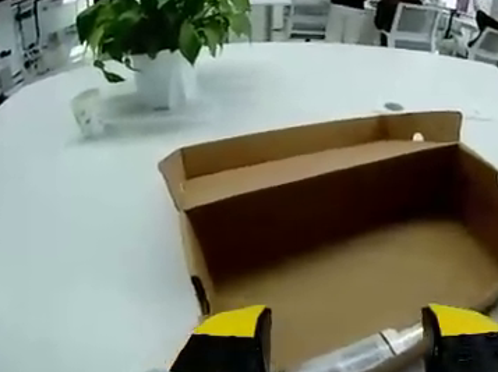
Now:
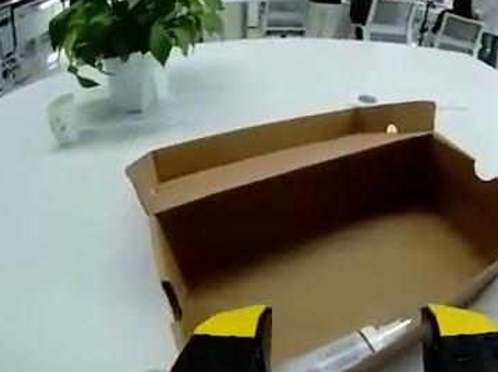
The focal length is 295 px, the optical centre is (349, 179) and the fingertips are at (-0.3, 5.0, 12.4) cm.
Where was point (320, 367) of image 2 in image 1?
[341, 366]
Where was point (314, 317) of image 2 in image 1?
[336, 318]
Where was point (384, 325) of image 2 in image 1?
[405, 328]
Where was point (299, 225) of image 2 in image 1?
[324, 228]
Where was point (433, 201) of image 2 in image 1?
[455, 210]
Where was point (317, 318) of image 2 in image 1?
[339, 319]
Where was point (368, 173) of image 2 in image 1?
[395, 180]
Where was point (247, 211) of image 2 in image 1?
[275, 212]
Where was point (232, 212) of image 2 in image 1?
[260, 212]
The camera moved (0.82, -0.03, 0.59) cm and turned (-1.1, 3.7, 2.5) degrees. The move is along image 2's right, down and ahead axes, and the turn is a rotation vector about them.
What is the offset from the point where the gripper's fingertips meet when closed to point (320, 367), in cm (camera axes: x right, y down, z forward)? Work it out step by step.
Match in image 1: (341, 366)
Lens distortion: too large to triangulate
Estimated depth ~ 16.8 cm
Right of the camera ~ -2.0 cm
Down from the camera ~ 12.6 cm
Offset = (right, down, depth) - fingertips = (-2.0, 12.6, 16.8) - (-0.3, 5.0, 12.4) = (-1.7, 7.6, 4.4) cm
If I closed now, would that point be between the fingertips? no
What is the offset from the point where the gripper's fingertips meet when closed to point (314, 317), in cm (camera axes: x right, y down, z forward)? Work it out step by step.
Match in image 1: (336, 318)
Lens distortion: too large to triangulate
Estimated depth ~ 22.4 cm
Right of the camera ~ -2.9 cm
Down from the camera ~ 11.4 cm
Offset = (right, down, depth) - fingertips = (-2.9, 11.4, 22.4) - (-0.3, 5.0, 12.4) = (-2.6, 6.4, 10.0) cm
If I closed now, would that point be between the fingertips? no
